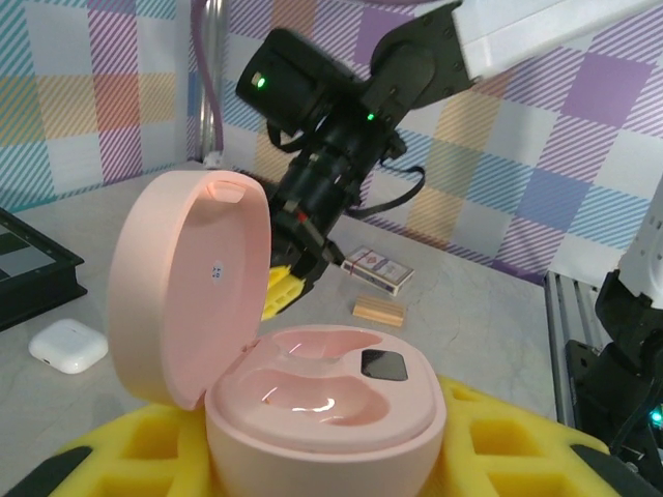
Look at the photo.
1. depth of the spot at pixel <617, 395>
0.400 meters
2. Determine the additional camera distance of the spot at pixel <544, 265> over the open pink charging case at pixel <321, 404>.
0.653 meters
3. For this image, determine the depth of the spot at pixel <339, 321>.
0.479 meters
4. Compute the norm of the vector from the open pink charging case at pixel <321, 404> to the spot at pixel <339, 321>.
0.423 meters
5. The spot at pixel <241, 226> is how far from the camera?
0.087 meters
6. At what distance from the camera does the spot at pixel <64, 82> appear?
0.582 meters
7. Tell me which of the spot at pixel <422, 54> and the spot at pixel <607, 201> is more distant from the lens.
the spot at pixel <607, 201>
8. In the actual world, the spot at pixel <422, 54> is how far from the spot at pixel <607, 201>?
0.534 meters
